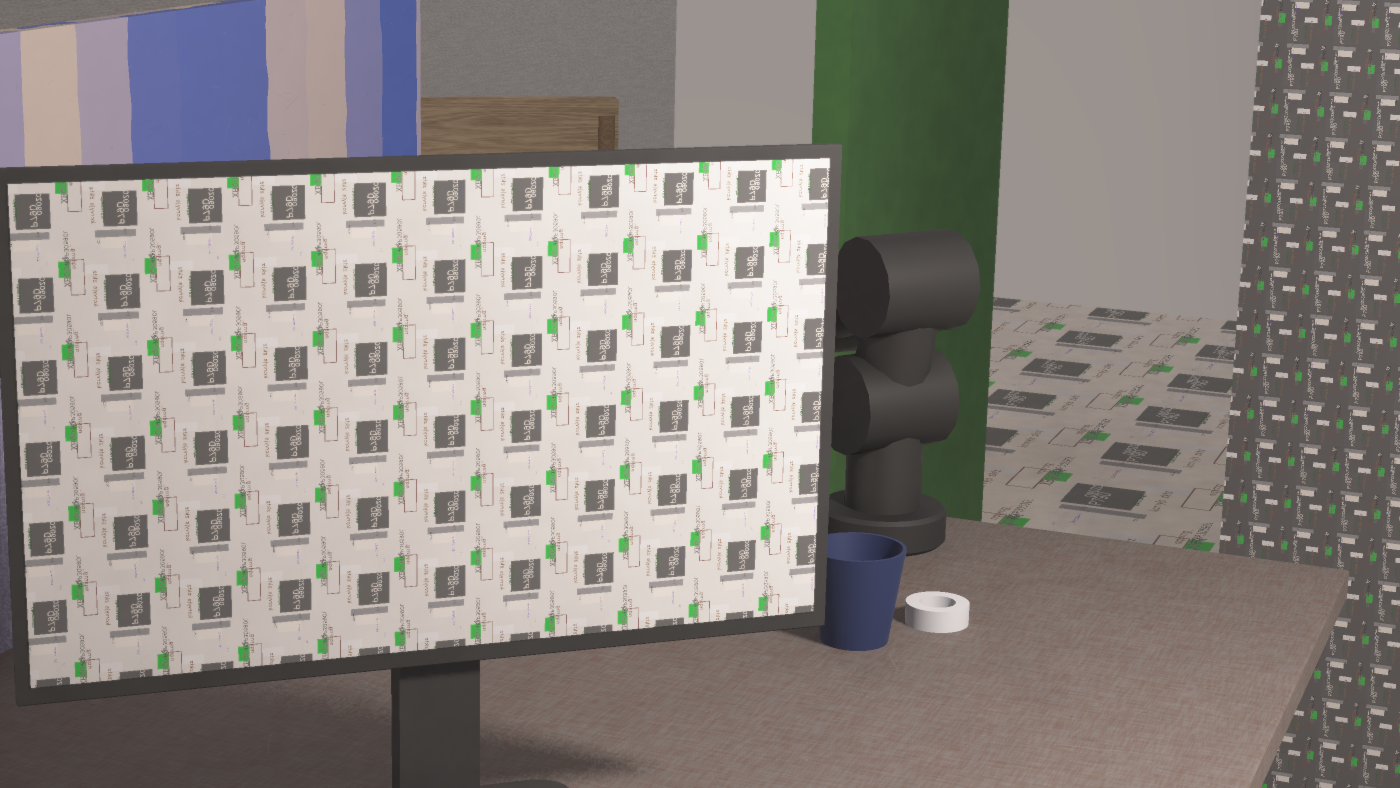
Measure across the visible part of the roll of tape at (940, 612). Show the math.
True size ≈ 5.4 cm
Opposite edges: (905, 612), (968, 612)
Size in the image = 968 − 905 = 63 px
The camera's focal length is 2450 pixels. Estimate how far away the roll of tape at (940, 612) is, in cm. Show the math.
Distance = focal length × true size ÷ size in the image = 2450 × 5.4 ÷ 63 = 210.0 cm
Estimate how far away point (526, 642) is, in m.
1.64
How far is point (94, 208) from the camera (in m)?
1.47
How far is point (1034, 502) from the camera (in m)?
4.82
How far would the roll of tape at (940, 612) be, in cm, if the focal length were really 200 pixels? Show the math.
Distance = focal length × true size ÷ size in the image = 200 × 5.4 ÷ 63 = 17.1 cm
